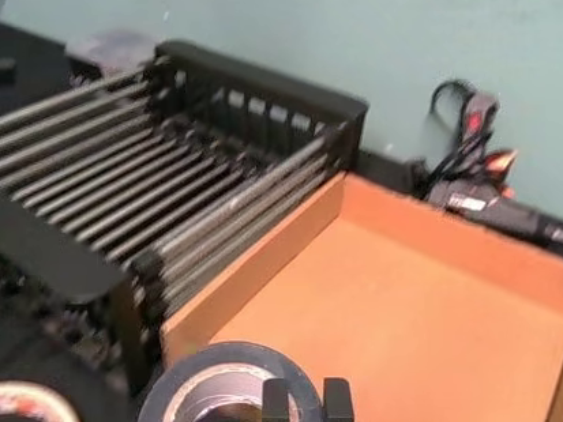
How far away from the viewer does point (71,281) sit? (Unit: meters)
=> 0.245m, roughly.
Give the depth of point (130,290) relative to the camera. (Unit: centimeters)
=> Somewhere near 25.5cm.
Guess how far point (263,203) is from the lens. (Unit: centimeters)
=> Approximately 34.9cm.
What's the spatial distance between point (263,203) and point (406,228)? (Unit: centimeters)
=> Estimated: 12.4cm.
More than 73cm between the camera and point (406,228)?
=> no
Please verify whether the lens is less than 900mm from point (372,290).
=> yes
